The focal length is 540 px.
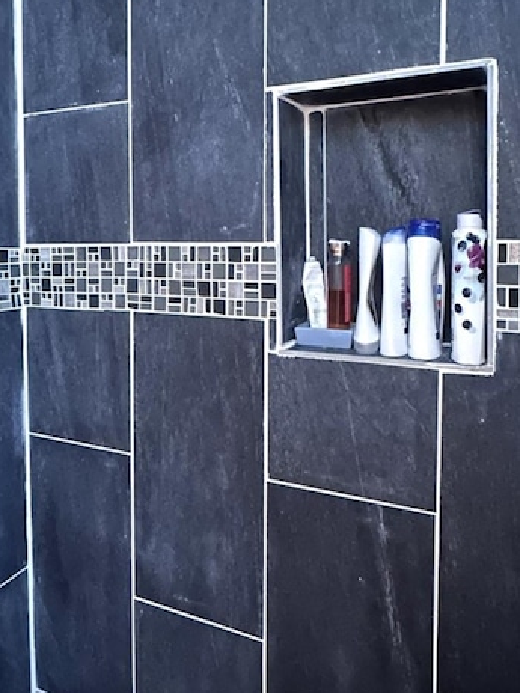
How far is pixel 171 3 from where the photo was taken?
2.76ft

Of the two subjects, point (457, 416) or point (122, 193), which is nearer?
point (457, 416)

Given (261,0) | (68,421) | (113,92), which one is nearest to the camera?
(261,0)

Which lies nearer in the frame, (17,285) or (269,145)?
(269,145)

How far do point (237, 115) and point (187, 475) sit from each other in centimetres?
62

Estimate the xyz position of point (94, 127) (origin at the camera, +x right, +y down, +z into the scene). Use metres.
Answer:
(-0.31, -0.41, 0.95)

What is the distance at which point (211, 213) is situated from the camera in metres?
0.89

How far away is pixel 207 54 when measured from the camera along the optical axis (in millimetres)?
835

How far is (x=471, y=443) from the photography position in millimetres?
790

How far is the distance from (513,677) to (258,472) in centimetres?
43

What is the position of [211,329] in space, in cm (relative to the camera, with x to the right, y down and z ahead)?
(-8, -4, 93)

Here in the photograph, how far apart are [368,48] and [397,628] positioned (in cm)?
86

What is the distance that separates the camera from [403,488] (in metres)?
0.84

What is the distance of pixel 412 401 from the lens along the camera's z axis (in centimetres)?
82

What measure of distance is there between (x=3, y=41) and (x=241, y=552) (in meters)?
1.04

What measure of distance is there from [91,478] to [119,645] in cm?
31

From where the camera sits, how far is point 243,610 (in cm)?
99

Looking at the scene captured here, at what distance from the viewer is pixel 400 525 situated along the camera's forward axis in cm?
86

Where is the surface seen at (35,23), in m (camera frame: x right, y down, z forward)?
(-0.44, -0.64, 0.96)

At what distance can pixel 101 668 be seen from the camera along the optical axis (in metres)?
1.15

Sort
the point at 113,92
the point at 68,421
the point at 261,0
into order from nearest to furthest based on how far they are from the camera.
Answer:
the point at 261,0 → the point at 113,92 → the point at 68,421

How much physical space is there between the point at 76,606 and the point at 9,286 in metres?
0.64

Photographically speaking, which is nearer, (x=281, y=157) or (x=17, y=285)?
(x=281, y=157)
